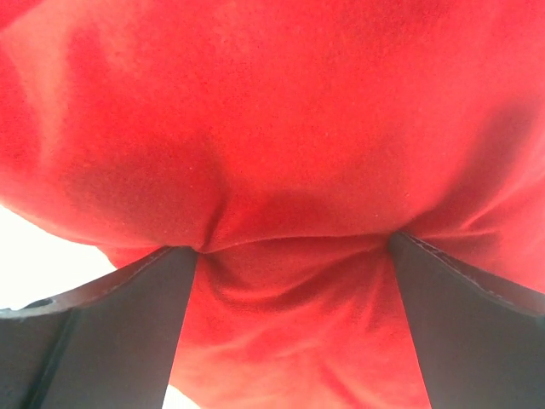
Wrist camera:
A string stretched from the red cloth near (281, 111) to the surface at (208, 151) would measure 3 centimetres.
The red cloth near (281, 111) has a depth from the camera of 11 centimetres.
Seen from the camera, the surface at (70, 108) lies at a depth of 11 centimetres.
Measured from the camera, the surface at (414, 210) is 13 centimetres away.
From where the picture was taken, the surface at (360, 50) is about 10 centimetres away.
Relative to the camera, the surface at (452, 224) sits at a depth of 13 centimetres.
